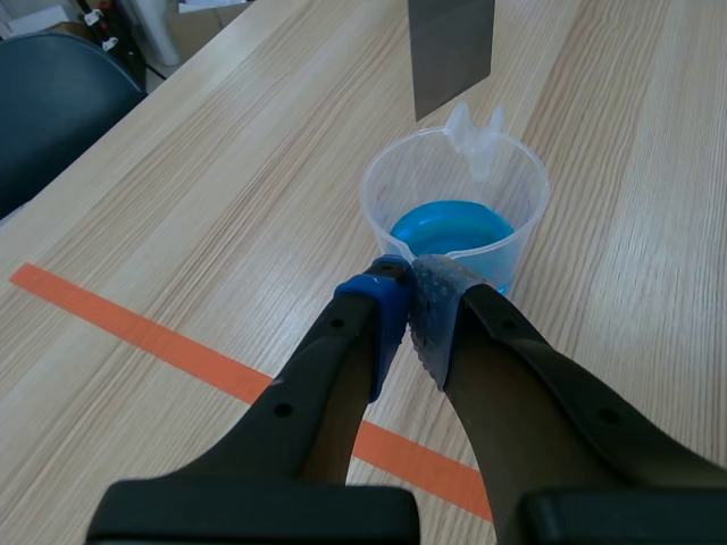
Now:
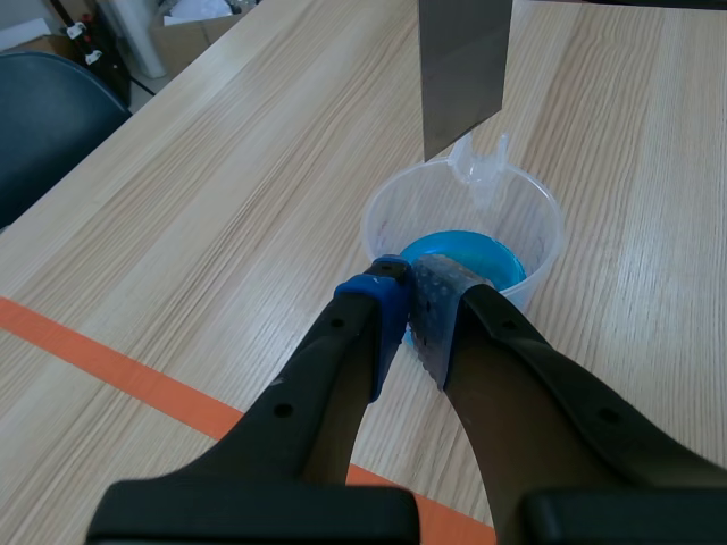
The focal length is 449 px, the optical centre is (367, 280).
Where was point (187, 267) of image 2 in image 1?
[199, 236]
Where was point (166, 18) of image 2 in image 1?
[181, 5]
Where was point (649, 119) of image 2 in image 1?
[648, 98]
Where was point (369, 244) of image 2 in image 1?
[368, 208]
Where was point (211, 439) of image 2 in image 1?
[220, 392]
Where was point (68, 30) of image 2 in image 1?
[86, 16]
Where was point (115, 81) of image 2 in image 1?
[131, 65]
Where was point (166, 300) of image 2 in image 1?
[179, 266]
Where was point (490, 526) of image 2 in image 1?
[475, 469]
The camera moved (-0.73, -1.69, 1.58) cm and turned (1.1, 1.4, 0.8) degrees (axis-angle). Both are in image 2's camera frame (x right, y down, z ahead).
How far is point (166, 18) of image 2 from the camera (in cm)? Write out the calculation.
Same point in image 1: (181, 5)
Lens distortion: small
With the camera's turn undone = (181, 5) rotated by (-1.1, -1.4, -0.8) degrees = (166, 17)
Parallax in y = 17 - 18 = -1 px, too small to triangulate
Estimated depth ≈ 198.8 cm
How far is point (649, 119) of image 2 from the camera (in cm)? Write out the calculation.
Same point in image 1: (648, 98)
Lens distortion: small
With the camera's turn undone = (648, 98) rotated by (-1.1, -1.4, -0.8) degrees = (628, 107)
Parallax in x = 628 - 649 = -21 px
Pixels from centre = 628 - 367 = 261 px
Depth = (focal length * move right - pixels from centre * move ahead) / parallax = (449 * (-0.73) - 261 * 1.58) / (-21) = (-327.77 - 412.38) / (-21) = -740.15 / (-21) = 35.2 cm
